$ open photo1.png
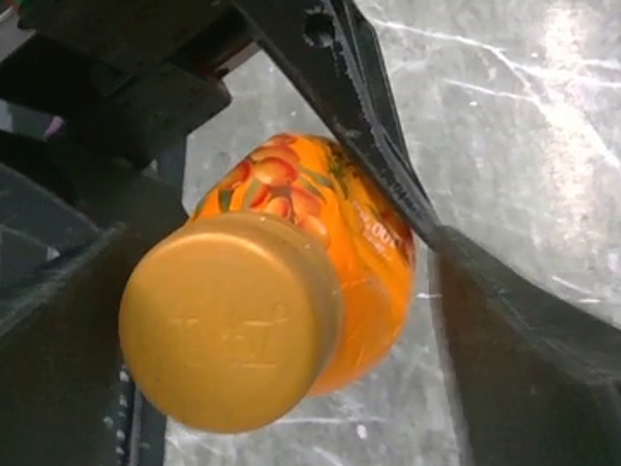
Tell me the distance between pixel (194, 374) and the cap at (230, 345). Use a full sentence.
The estimated distance from the cap at (230, 345) to pixel (194, 374) is 0.009 m.
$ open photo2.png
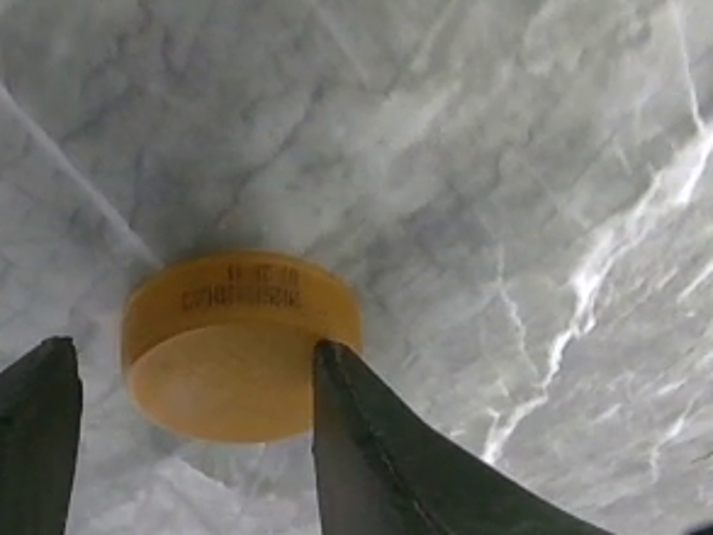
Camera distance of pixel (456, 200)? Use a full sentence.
The depth of pixel (456, 200) is 0.143 m.
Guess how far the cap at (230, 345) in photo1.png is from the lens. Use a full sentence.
Measured from the camera, the cap at (230, 345) in photo1.png is 0.125 m away.
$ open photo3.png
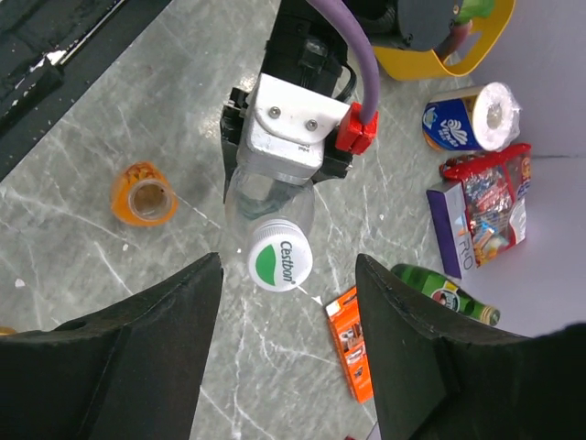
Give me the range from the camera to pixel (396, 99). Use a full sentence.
Pixel (396, 99) appears at a camera distance of 0.595 m.
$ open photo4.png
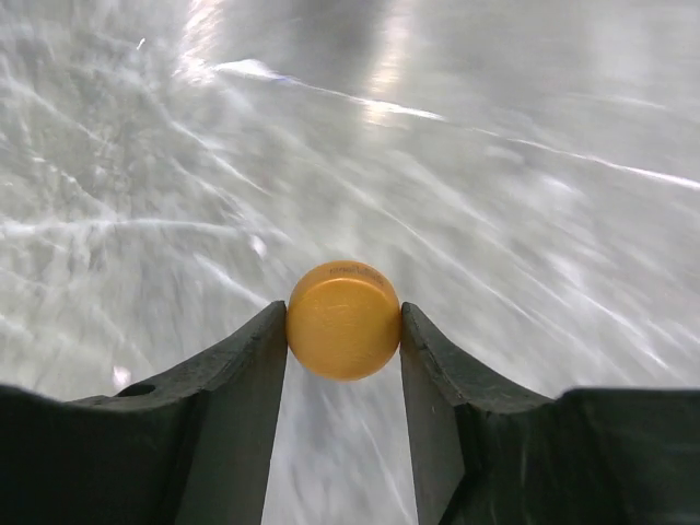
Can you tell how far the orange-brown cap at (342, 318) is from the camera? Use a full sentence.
In this image, the depth of the orange-brown cap at (342, 318) is roughly 0.139 m.
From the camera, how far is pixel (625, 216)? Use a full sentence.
The camera is separated from pixel (625, 216) by 0.253 m.
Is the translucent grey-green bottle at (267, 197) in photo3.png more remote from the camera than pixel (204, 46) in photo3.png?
nope
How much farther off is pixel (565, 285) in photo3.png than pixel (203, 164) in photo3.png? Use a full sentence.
The distance from the camera to pixel (565, 285) in photo3.png exceeds that to pixel (203, 164) in photo3.png by 0.172 m.
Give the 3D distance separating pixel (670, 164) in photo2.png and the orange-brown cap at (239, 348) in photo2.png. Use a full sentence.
The distance from pixel (670, 164) in photo2.png to the orange-brown cap at (239, 348) in photo2.png is 0.068 m.
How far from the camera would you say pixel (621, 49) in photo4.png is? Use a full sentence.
The range from the camera to pixel (621, 49) in photo4.png is 0.230 m.
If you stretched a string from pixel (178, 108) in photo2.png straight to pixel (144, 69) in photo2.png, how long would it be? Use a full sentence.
From pixel (178, 108) in photo2.png to pixel (144, 69) in photo2.png it is 0.008 m.
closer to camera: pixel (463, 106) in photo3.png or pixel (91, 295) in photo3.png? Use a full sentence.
When pixel (463, 106) in photo3.png and pixel (91, 295) in photo3.png are compared by distance to the camera, the closer is pixel (91, 295) in photo3.png.
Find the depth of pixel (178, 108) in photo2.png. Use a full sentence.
The photo places pixel (178, 108) in photo2.png at a depth of 0.124 m.
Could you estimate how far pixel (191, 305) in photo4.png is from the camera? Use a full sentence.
Seen from the camera, pixel (191, 305) in photo4.png lies at a depth of 0.232 m.
